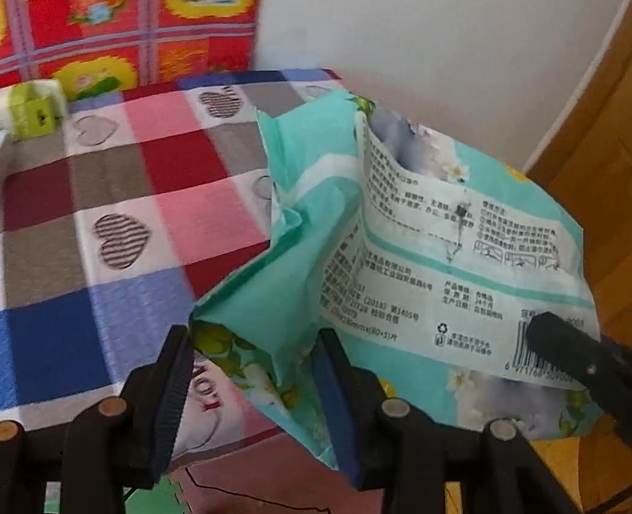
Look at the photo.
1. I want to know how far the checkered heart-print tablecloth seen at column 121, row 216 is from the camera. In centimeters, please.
Around 28.0 centimeters.
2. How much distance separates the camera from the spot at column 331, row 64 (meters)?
Around 0.516 meters.
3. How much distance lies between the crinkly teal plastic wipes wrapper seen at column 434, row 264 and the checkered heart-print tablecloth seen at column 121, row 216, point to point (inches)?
Around 9.9 inches.
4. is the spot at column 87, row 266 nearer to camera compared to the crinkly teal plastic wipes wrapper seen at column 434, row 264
No.
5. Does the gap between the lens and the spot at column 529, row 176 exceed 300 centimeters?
No.
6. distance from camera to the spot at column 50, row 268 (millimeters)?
Around 235 millimeters.
